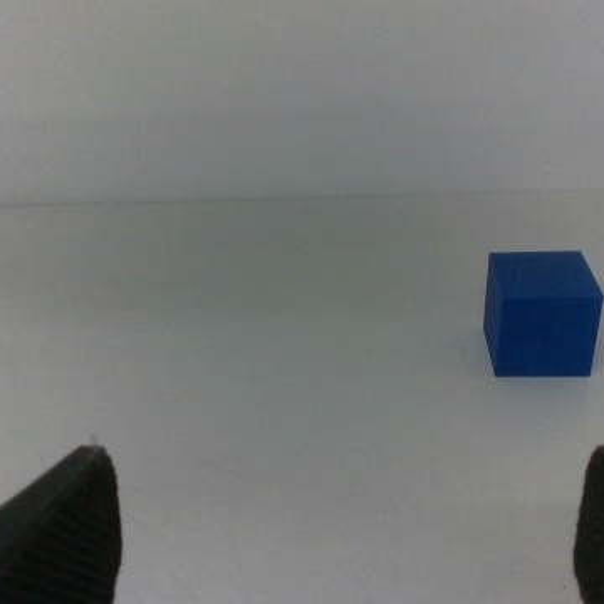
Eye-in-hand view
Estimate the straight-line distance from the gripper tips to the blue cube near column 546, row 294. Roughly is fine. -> Approximately 29cm.
